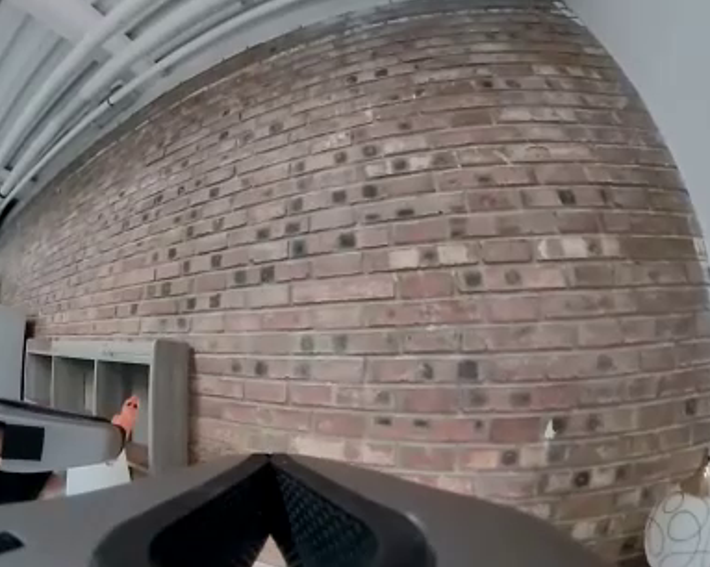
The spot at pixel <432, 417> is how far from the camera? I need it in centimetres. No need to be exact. Roughly 53 cm.
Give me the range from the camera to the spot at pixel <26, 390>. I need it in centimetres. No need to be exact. Roughly 58 cm.
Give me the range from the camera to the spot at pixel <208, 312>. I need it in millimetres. Roughly 678 mm.
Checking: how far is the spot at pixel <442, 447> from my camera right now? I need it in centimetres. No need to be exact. Roughly 51 cm.
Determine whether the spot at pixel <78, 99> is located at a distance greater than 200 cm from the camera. No.
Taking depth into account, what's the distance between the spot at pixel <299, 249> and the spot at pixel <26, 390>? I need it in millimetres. Roughly 1274 mm.
